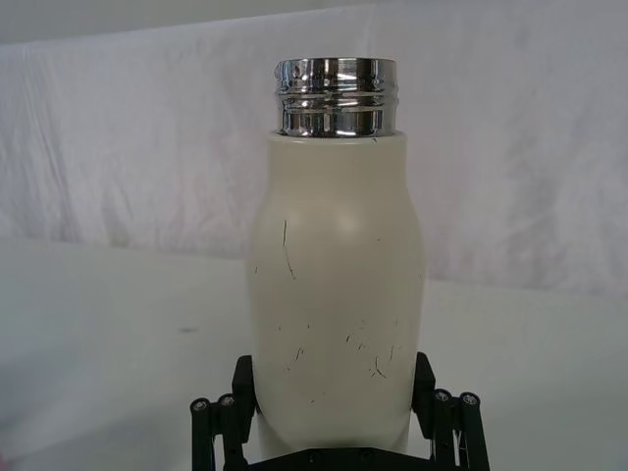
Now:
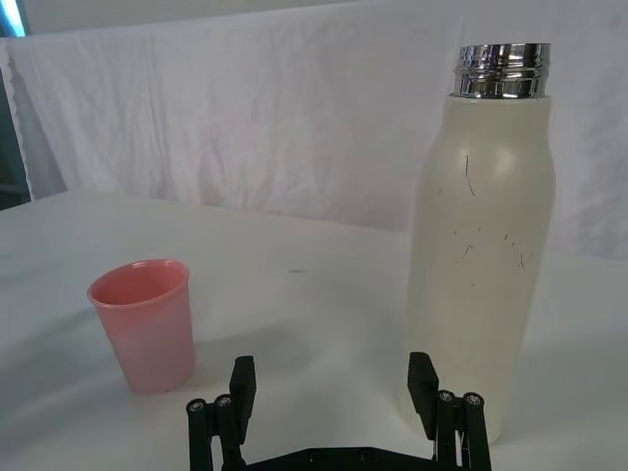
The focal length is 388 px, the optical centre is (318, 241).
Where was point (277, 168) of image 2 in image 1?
[188, 200]
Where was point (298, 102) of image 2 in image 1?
[204, 128]
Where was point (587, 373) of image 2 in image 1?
[514, 448]
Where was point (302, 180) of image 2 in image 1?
[216, 213]
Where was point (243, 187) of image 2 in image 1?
[154, 223]
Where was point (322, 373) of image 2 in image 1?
out of view
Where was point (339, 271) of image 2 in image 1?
[242, 324]
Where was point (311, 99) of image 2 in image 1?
[218, 125]
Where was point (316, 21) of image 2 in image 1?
[216, 39]
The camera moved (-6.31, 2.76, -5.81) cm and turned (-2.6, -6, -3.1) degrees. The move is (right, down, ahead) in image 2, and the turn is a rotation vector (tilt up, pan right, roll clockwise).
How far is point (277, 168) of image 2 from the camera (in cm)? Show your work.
In image 1: (188, 200)
Lens distortion: small
With the camera's turn undone = (188, 200) rotated by (2.6, 6, 3.1) degrees = (234, 178)
Shift in x = 234 − 277 = -43 px
Pixels from centre = 234 − 318 = -84 px
Depth = (focal length × move right − pixels from centre × move ahead) / shift = (388 × (-6.31) − (-84) × (-5.81)) / (-43) = (-2448.28 − 488.04) / (-43) = -2936.32 / (-43) = 68.3 cm
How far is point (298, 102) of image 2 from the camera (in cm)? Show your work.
In image 1: (204, 128)
Lens distortion: small
With the camera's turn undone = (204, 128) rotated by (2.6, 6, 3.1) degrees = (252, 107)
Shift in x = 252 − 298 = -46 px
Pixels from centre = 252 − 318 = -66 px
Depth = (focal length × move right − pixels from centre × move ahead) / shift = (388 × (-6.31) − (-66) × (-5.81)) / (-46) = (-2448.28 − 383.46) / (-46) = -2831.74 / (-46) = 61.6 cm
